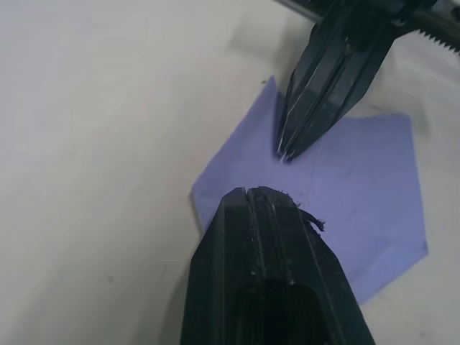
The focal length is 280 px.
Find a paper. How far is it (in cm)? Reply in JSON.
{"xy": [355, 180], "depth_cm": 11.9}
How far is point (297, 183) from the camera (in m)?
0.11
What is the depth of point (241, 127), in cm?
12.5
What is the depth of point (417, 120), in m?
0.15
